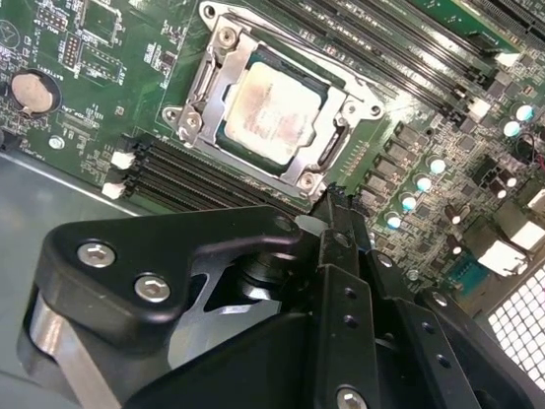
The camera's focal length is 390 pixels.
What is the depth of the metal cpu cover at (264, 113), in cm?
20.3
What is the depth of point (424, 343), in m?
0.085
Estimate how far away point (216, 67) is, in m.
0.191
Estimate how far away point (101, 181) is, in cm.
23.1
